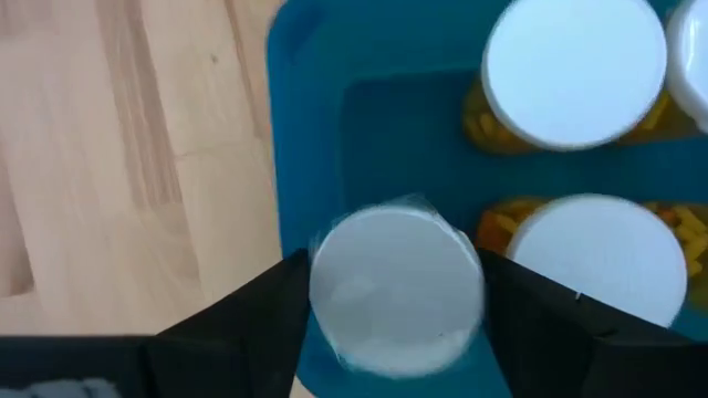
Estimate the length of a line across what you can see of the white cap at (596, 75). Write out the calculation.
Physical span ~ 4.5 cm
Edges: (482, 75), (664, 75)
Span in pixels = 664 - 482 = 182 px
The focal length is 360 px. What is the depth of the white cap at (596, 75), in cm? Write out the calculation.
Depth = focal length * physical span / span in pixels = 360 * 4.5 / 182 = 8.9 cm
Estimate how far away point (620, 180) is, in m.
0.156
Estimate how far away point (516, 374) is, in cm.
8.1
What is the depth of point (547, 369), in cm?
7.0
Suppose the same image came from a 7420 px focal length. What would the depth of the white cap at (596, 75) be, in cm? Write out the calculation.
Depth = focal length * physical span / span in pixels = 7420 * 4.5 / 182 = 183.5 cm
